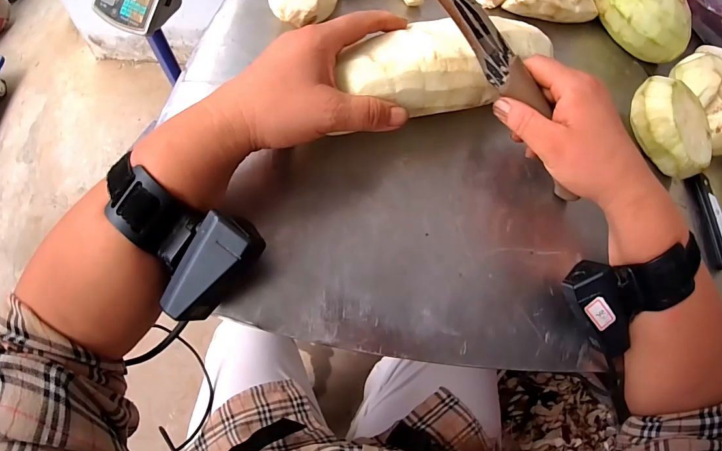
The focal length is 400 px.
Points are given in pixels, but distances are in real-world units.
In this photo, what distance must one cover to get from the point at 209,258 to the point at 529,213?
22.8cm

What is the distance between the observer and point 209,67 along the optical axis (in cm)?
31.4

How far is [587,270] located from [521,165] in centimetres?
10.9

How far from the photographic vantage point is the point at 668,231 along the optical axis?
197 mm

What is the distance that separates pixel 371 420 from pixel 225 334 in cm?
25.7

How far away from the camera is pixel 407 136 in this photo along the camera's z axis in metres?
0.310

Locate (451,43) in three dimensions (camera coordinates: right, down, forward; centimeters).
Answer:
(6.2, -12.3, 24.7)

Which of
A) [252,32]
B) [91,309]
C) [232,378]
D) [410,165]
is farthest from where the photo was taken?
[232,378]

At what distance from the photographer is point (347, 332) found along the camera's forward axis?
0.252 meters

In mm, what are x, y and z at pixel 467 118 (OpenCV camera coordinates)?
(90, -89, 319)

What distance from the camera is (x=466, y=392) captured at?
1.617ft

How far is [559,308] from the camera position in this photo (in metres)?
0.264

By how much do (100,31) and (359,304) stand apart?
61.01 inches

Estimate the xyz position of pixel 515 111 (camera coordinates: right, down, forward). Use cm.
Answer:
(10.2, -7.4, 24.2)

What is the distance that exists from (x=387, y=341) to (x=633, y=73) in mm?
403

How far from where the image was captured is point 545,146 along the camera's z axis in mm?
224

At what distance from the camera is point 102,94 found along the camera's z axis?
1281mm

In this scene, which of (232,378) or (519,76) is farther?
(232,378)

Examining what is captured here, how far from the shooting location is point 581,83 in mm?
206

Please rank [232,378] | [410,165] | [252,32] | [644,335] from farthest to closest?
1. [232,378]
2. [252,32]
3. [410,165]
4. [644,335]

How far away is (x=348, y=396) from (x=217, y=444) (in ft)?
1.838

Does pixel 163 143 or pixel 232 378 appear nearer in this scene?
pixel 163 143

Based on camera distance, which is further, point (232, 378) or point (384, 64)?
point (232, 378)
